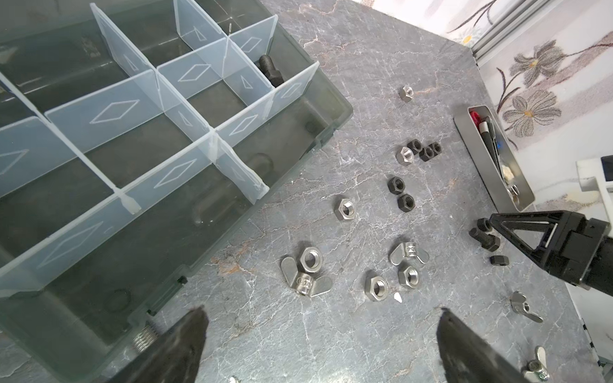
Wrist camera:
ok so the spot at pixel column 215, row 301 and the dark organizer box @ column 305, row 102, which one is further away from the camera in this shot dark organizer box @ column 305, row 102
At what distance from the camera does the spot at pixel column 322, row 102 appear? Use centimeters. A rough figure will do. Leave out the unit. 29
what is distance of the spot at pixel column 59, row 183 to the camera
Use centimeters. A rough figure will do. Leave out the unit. 19
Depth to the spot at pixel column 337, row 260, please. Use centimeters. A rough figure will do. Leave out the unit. 26
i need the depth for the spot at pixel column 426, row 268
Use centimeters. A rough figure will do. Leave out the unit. 30
